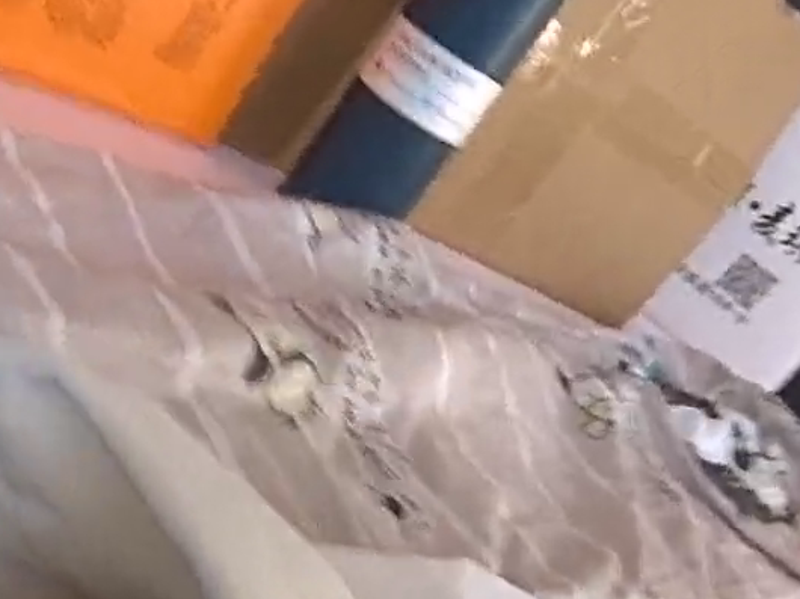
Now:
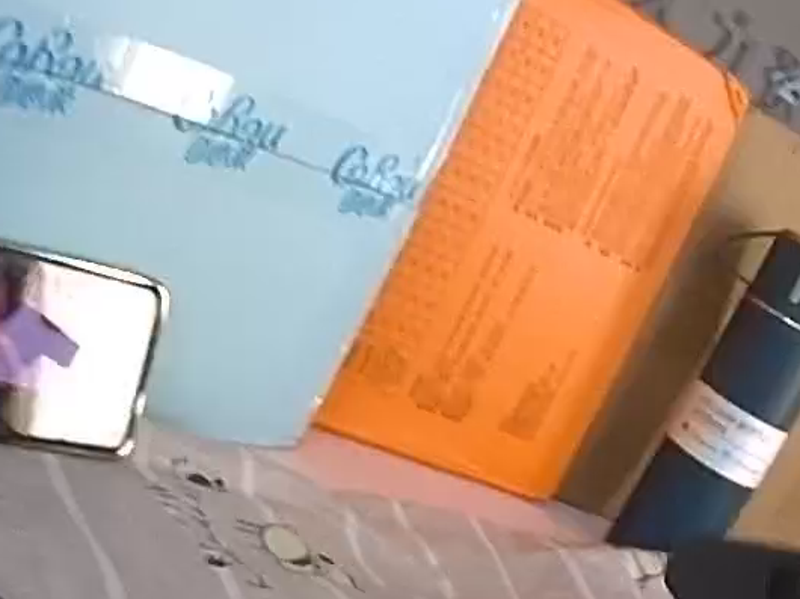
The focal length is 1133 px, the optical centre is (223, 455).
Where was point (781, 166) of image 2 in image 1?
out of view
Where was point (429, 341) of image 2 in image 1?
out of view
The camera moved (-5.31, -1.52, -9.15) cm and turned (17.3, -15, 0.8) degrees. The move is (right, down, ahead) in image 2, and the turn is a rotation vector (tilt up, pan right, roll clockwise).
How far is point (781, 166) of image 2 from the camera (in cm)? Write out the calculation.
Match in image 1: out of view, so can't triangulate
Depth by eye ≈ 62.3 cm
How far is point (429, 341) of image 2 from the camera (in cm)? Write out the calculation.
Match in image 1: out of view, so can't triangulate
Depth by eye ≈ 61.5 cm
